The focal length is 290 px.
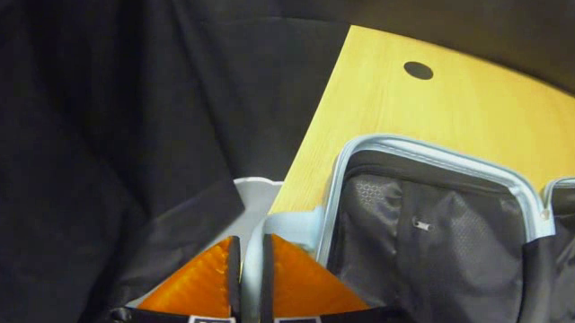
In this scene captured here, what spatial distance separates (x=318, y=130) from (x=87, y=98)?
0.424 meters

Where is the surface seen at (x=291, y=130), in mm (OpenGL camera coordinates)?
(12, 101, -828)

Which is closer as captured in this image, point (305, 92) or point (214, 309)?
point (214, 309)

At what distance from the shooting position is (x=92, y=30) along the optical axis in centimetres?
36.1

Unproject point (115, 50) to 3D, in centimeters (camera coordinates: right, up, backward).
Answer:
(-32.5, 23.1, -43.4)

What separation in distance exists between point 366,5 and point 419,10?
10.1 centimetres

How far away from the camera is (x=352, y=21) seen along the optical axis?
479mm

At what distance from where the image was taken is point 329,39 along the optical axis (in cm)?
52.3

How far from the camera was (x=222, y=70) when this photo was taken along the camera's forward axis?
64.6 centimetres

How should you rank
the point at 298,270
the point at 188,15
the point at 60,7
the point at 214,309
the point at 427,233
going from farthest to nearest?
the point at 188,15 → the point at 60,7 → the point at 427,233 → the point at 298,270 → the point at 214,309

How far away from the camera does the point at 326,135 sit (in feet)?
0.983

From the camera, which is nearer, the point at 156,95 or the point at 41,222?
the point at 41,222

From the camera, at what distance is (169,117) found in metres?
0.623

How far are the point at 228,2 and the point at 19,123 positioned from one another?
1.558 ft

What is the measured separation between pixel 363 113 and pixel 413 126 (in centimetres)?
6.3

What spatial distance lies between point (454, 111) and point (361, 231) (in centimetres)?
23.9

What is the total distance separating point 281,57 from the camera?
0.595m

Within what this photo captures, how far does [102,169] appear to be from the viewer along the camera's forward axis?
521 mm

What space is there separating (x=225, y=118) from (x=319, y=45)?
35.8 centimetres

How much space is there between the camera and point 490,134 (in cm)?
30.4

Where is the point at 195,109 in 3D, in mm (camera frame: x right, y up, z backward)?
(-224, 140, -662)

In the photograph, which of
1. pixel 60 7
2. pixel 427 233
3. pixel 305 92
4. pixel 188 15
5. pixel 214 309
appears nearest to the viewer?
pixel 214 309
